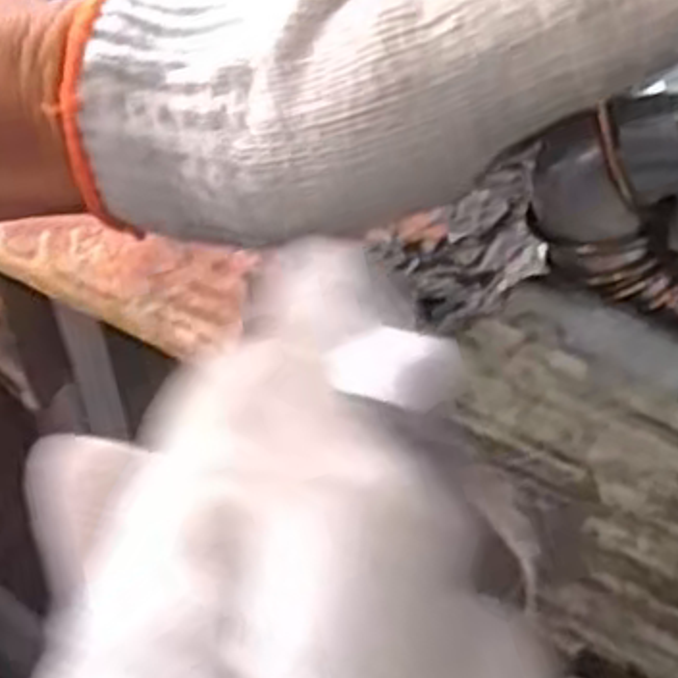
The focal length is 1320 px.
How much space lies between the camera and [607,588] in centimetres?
25.2

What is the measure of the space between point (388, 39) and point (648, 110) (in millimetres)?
49

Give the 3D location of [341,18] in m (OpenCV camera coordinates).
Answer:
(0.001, -0.054, 0.217)

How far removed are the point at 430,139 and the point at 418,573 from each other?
0.074 meters

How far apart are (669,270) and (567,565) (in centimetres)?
5.9

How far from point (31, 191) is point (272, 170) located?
0.063m

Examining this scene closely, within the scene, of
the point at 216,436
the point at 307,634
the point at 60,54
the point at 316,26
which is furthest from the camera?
the point at 60,54

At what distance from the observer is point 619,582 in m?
0.251

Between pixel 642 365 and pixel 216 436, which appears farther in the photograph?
pixel 642 365

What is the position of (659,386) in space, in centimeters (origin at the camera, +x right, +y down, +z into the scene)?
(5.9, 0.8, 25.1)

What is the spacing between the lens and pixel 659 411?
24.8 cm

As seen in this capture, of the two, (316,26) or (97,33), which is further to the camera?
(97,33)

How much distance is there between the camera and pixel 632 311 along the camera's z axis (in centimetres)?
25.8

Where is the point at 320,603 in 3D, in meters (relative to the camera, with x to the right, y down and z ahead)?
(-0.002, 0.033, 0.172)

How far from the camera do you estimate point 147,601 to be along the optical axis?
0.174 meters

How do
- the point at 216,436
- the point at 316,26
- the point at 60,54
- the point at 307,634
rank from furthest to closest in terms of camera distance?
1. the point at 60,54
2. the point at 316,26
3. the point at 216,436
4. the point at 307,634

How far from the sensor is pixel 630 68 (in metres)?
0.197

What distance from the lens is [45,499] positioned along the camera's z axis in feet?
0.660

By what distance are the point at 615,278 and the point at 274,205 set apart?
0.069 meters

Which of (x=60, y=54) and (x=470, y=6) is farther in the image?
(x=60, y=54)

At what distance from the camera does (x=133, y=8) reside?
24.8 centimetres

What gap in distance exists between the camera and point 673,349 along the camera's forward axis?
25.3 cm

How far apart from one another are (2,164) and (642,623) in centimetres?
14.9
